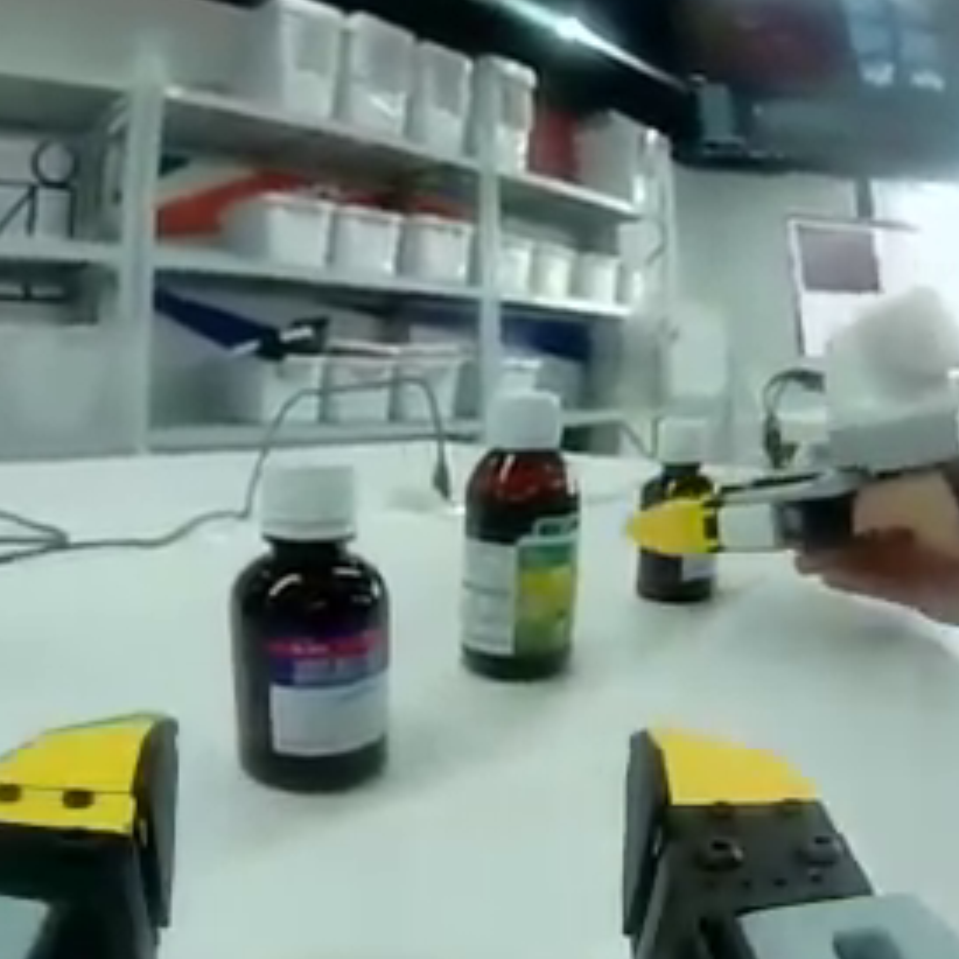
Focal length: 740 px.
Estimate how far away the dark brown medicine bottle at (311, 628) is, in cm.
21.6
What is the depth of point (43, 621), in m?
0.344
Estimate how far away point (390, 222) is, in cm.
264.5
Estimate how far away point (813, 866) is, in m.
0.066
